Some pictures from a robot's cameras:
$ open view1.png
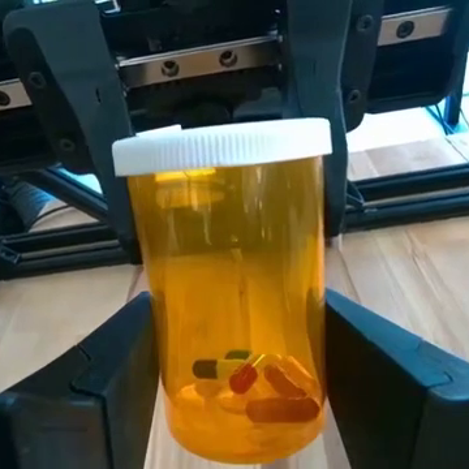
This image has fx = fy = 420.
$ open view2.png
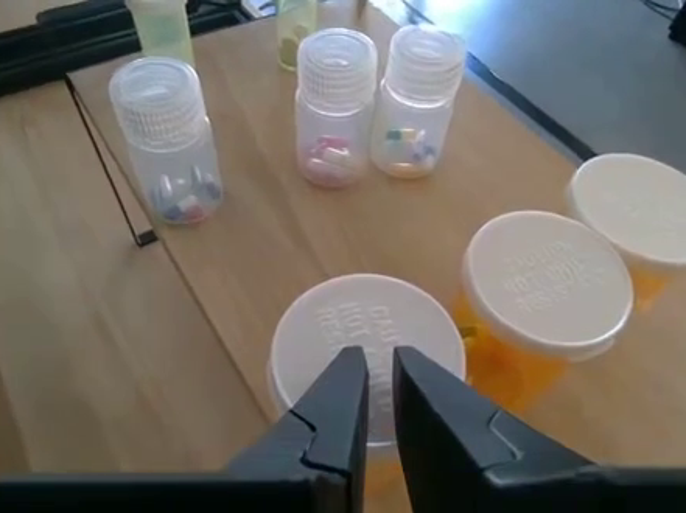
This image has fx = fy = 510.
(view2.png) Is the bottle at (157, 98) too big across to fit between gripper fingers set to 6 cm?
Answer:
no
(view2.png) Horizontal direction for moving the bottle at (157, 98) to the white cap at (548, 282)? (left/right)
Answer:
right
